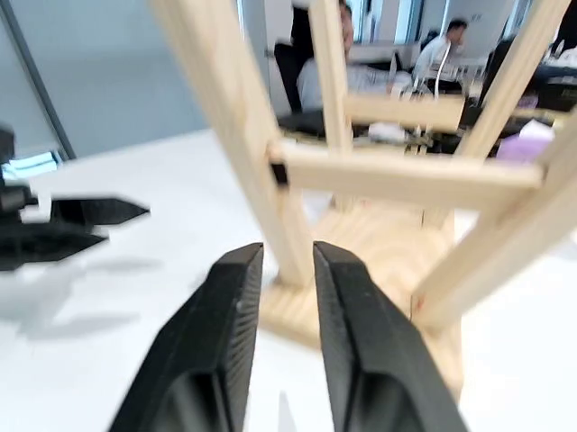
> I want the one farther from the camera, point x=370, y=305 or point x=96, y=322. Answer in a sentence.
Point x=96, y=322, it's more distant.
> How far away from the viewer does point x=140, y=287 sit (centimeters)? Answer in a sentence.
Its depth is about 25.4 cm.
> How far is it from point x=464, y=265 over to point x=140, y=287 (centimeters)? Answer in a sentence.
It's about 25.7 cm.
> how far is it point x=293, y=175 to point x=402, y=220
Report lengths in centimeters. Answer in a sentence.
They're about 19.6 cm apart.
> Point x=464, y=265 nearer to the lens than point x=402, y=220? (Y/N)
Y.
